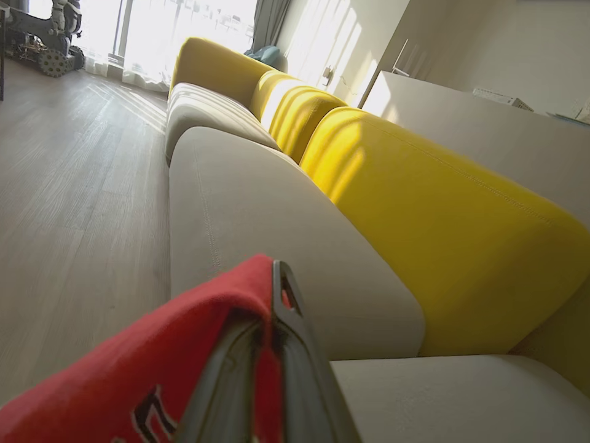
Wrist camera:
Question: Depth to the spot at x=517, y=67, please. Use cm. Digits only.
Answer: 144.0

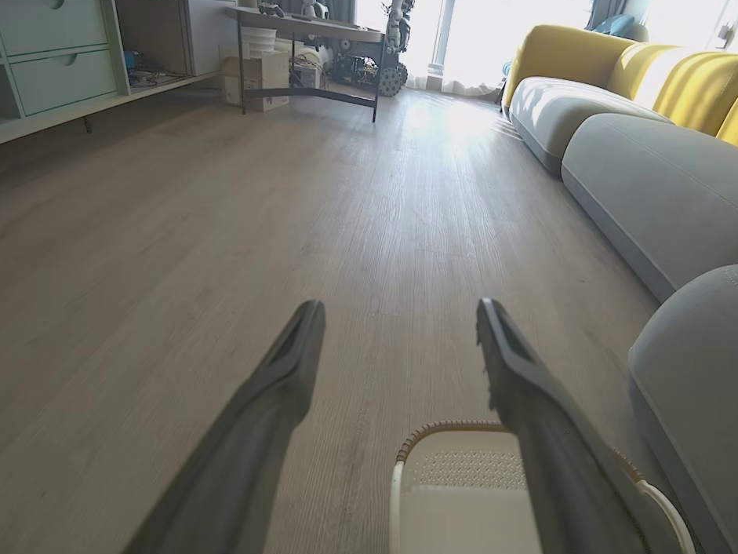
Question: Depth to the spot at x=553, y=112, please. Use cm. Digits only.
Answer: 179.5

